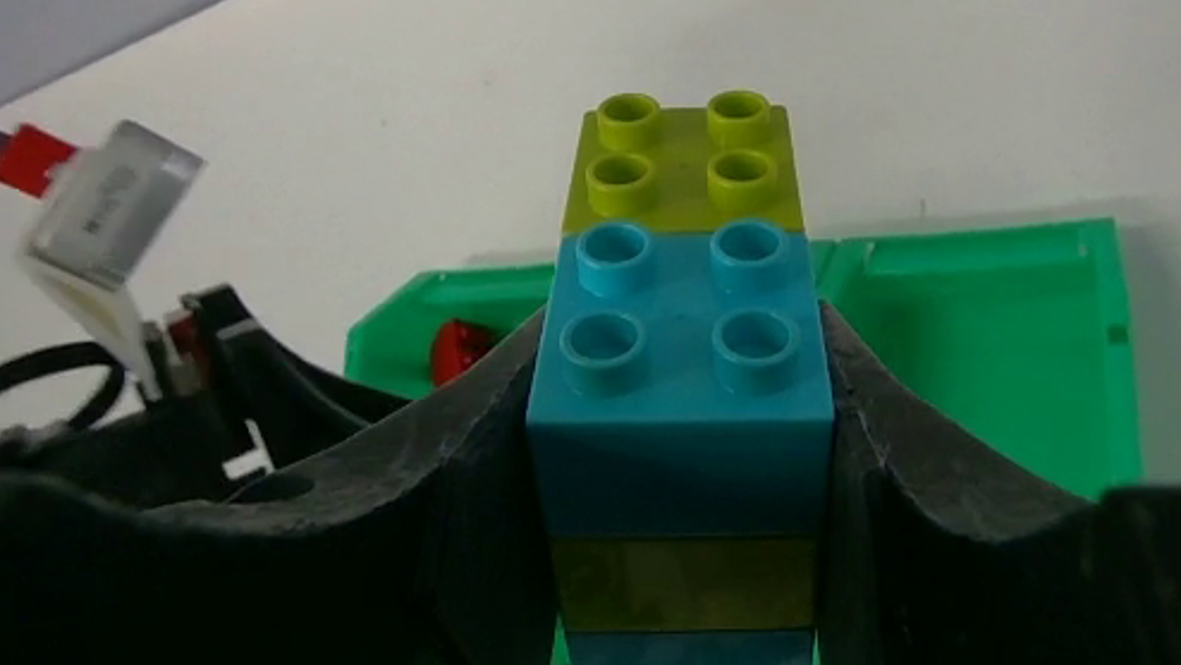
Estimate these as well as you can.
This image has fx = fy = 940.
In screen terms, is the green tray near (1002, 321) up or down from the yellow-green lego near (672, 171)?
Answer: down
Which direction on screen, down or up, brings the yellow-green lego near (672, 171) to the cyan lego near (677, 410)?
Answer: down
is a 6.5 centimetres opening between the fingers wide enough for the cyan lego near (677, 410)?
Answer: yes
To put the cyan lego near (677, 410) where the green tray near (1002, 321) is, should it go right or left in the photo?
Answer: right
If the yellow-green lego near (672, 171) were picked up and set down at the green tray near (1002, 321), which way would it have moved across the image: left or right?
Answer: right
